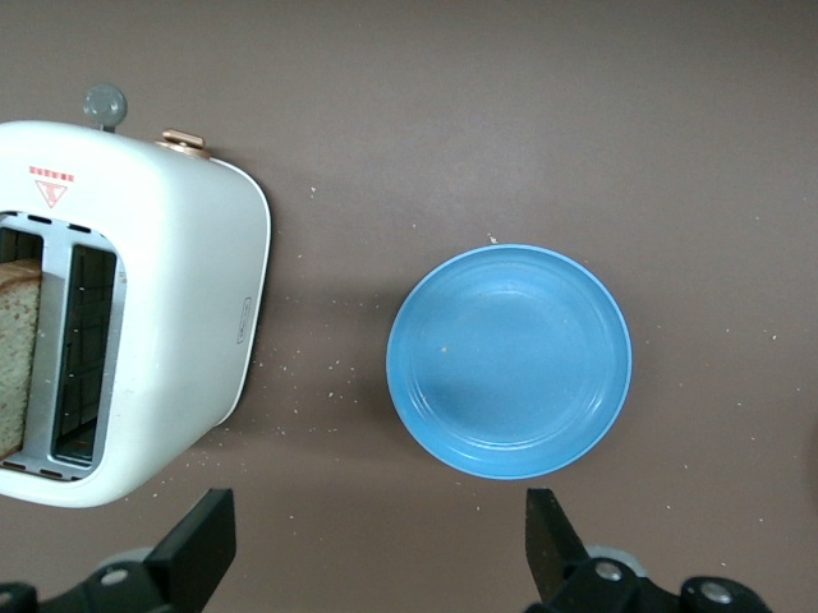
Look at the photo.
As viewed by the camera, the gripper fingers sit, relative to the blue plate at <509, 358>, on the left.
Carrying the blue plate at <509, 358> to the toaster means a horizontal move to the left in the frame.
The vertical direction in the image that takes the gripper toward the toaster is up.
Along the image's vertical axis, the blue plate at <509, 358> is displaced from the toaster in this direction: down.
toward the blue plate at <509, 358>, the camera-relative depth direction for the toaster: farther
